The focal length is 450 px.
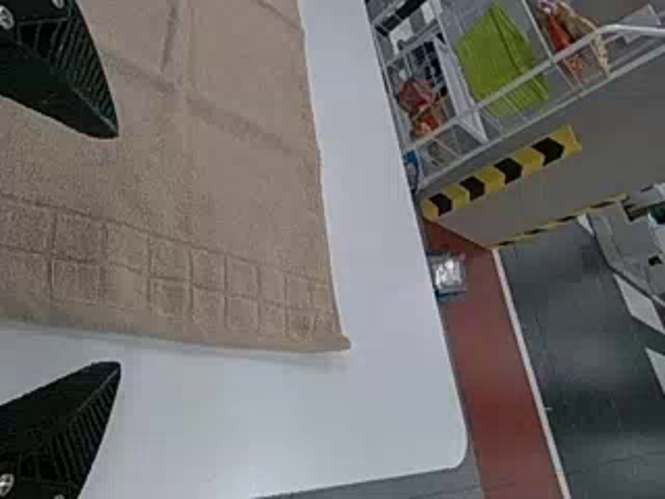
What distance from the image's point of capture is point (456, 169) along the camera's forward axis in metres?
2.36

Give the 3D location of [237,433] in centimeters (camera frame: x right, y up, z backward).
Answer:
(-6.3, -12.1, -29.3)

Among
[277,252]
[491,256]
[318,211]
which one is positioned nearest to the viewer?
[277,252]

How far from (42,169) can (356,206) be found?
321 millimetres

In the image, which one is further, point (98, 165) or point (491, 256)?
point (491, 256)

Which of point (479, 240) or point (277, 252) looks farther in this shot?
point (479, 240)

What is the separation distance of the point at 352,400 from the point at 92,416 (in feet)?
0.84

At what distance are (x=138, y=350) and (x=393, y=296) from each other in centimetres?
29.0

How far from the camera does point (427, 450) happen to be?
0.43m

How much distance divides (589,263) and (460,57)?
426.2 cm

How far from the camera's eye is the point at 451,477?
1.81m

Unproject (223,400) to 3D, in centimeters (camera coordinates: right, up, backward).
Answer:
(-7.3, -10.0, -29.5)

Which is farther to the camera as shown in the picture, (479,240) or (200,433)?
(479,240)

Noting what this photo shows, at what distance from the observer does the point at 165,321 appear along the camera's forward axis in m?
0.28

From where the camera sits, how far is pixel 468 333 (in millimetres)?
2398

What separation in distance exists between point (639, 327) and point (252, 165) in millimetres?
6558

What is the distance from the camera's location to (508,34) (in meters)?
1.64

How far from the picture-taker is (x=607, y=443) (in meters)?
3.33

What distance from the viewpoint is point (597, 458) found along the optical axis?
10.069 ft

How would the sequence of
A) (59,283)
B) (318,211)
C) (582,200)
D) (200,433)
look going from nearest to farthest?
(59,283), (200,433), (318,211), (582,200)

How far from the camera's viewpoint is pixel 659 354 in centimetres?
592.0

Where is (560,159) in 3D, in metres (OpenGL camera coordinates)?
(1.033, 0.413, -2.133)

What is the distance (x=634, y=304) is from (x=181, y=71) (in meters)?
7.08
